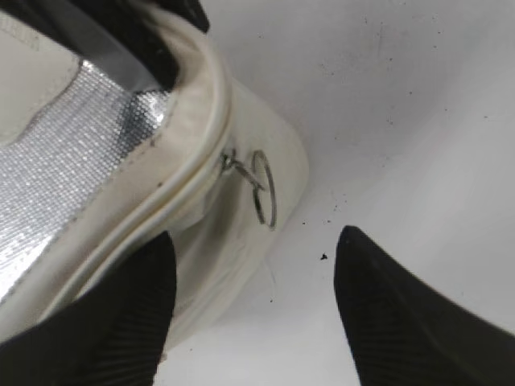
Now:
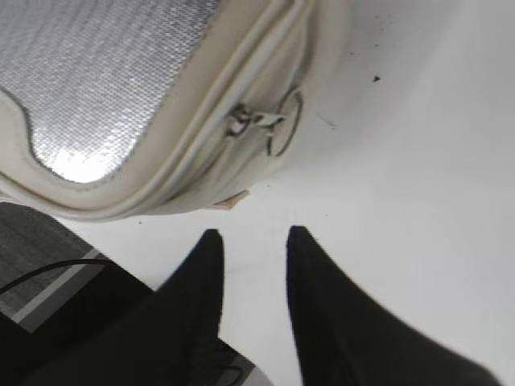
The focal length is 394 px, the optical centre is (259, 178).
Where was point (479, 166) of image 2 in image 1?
hidden
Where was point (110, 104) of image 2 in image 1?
out of view
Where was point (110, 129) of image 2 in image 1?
out of view
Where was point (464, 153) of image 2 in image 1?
hidden
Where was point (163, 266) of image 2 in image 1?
out of view
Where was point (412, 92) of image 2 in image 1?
hidden
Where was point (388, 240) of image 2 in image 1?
out of view
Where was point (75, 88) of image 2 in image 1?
out of view
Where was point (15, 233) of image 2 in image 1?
out of view
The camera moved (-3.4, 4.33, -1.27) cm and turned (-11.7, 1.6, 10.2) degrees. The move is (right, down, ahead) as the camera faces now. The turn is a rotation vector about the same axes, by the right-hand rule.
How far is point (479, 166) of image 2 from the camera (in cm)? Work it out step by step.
Match in image 1: hidden, so can't triangulate
Depth ~ 22.1 cm
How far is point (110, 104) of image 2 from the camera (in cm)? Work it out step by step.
Match in image 1: out of view, so can't triangulate
Depth ~ 12.7 cm
